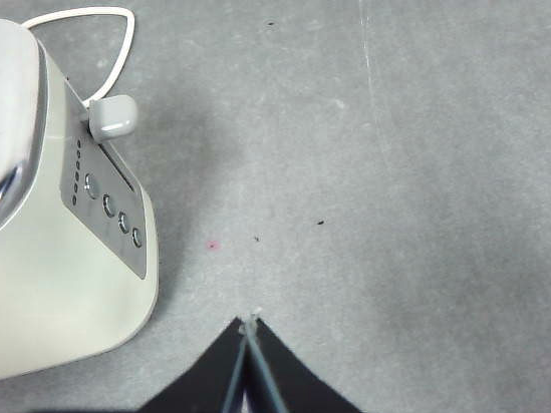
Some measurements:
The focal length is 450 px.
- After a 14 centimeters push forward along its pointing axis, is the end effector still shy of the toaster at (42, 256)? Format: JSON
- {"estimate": false}
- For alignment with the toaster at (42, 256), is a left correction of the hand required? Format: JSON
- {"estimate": true}
